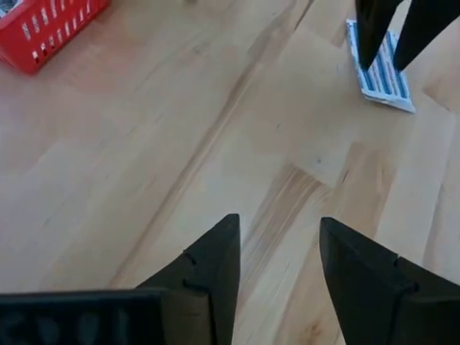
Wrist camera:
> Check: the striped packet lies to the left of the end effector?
No
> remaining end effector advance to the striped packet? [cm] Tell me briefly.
19.3 centimetres along the approach axis.
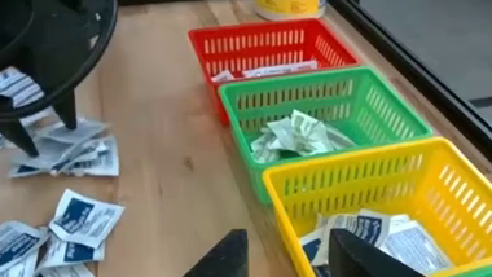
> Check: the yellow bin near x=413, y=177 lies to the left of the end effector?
No
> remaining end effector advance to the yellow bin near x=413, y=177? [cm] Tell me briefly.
22.7 centimetres along the approach axis.
